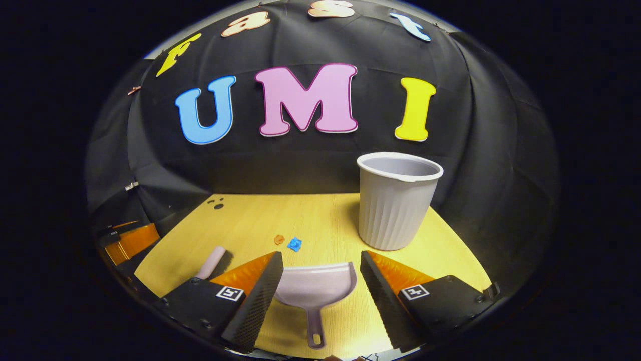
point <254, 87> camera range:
0.42 m
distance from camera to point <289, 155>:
0.59 m
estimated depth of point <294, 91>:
0.43 m
